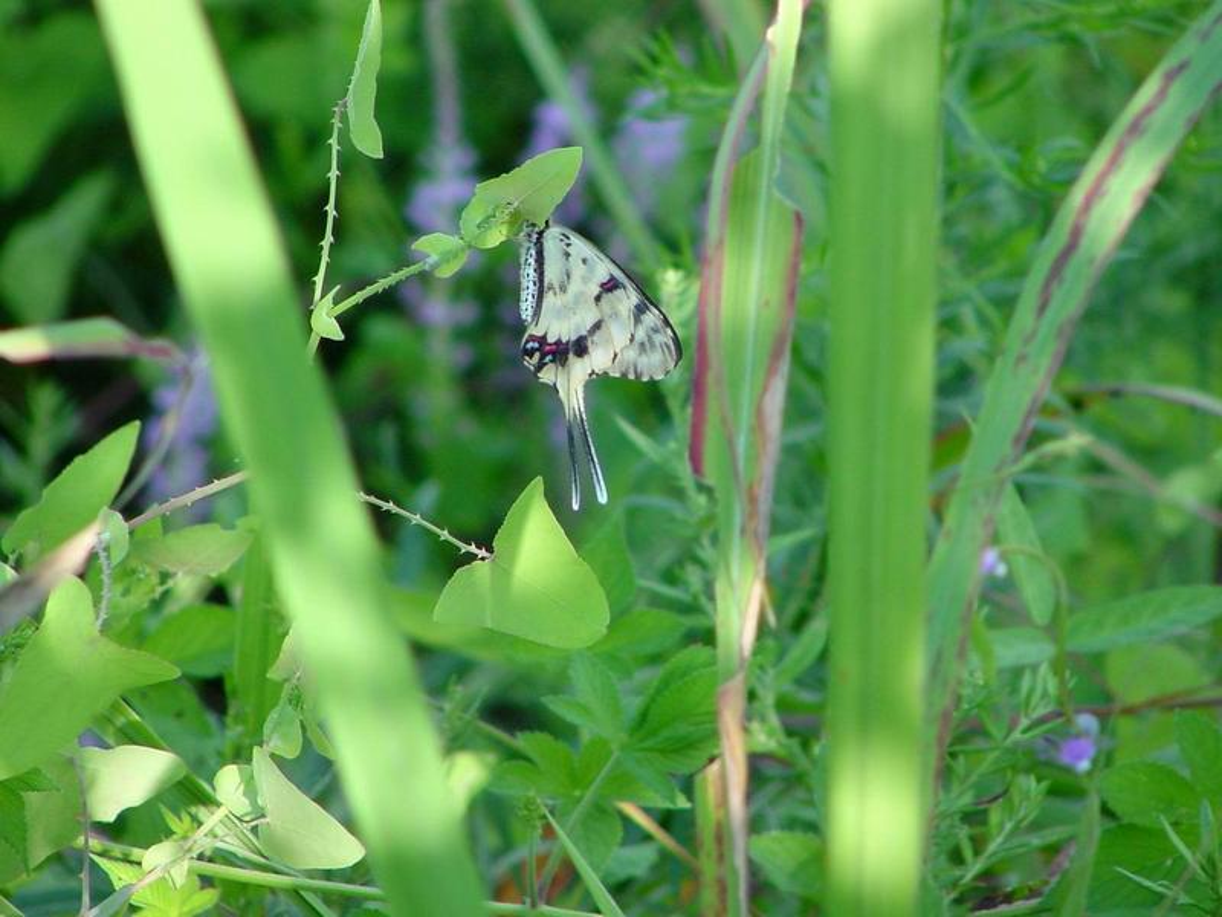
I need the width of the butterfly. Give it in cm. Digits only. 3.0
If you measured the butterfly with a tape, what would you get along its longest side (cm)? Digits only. 5.7
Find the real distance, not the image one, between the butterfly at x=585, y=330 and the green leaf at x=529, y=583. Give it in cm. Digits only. 7.8
